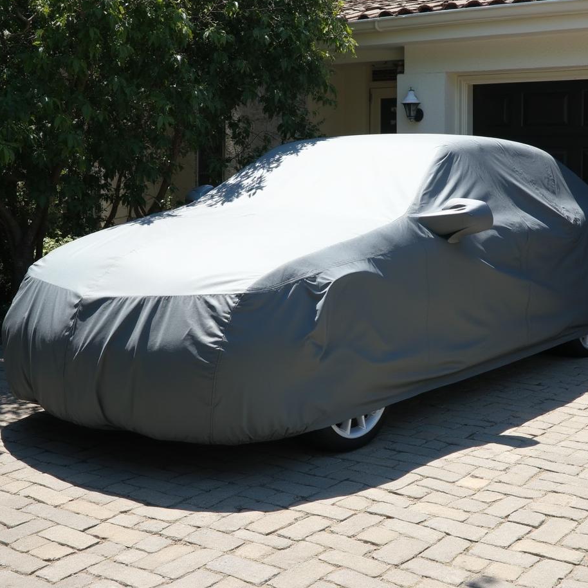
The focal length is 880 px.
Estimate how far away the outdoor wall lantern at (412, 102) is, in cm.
979.7
